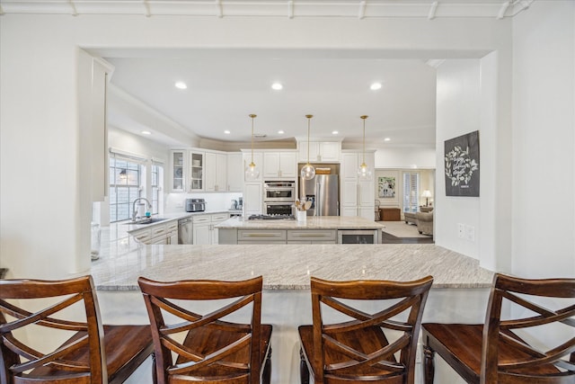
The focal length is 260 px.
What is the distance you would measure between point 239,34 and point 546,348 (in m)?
2.36

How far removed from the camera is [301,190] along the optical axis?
229 inches

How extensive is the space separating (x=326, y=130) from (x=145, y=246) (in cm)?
404

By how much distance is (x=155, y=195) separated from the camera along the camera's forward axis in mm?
5270

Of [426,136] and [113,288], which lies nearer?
[113,288]

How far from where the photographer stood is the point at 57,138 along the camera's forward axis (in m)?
1.43

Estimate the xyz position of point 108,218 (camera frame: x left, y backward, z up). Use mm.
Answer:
(2602, -3732, -391)

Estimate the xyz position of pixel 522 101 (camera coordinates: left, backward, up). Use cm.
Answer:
(-132, -145, 51)

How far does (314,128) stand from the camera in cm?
500

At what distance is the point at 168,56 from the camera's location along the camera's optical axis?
1582mm

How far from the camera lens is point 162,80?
287cm

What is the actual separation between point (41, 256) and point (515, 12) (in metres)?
3.03

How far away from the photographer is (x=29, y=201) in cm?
142

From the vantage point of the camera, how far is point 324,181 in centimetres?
563

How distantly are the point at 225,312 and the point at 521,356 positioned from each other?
3.98ft

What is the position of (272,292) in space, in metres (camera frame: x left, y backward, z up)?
(0.08, -1.47, -0.58)

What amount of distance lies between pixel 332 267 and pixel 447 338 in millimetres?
654

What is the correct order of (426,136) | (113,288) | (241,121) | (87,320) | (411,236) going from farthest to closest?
1. (411,236)
2. (426,136)
3. (241,121)
4. (113,288)
5. (87,320)

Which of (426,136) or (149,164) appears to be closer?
(149,164)

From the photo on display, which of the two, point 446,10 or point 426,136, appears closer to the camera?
point 446,10

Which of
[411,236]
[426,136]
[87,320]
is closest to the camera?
[87,320]

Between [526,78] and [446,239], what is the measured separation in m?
1.20

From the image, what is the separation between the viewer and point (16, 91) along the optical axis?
1.42 meters
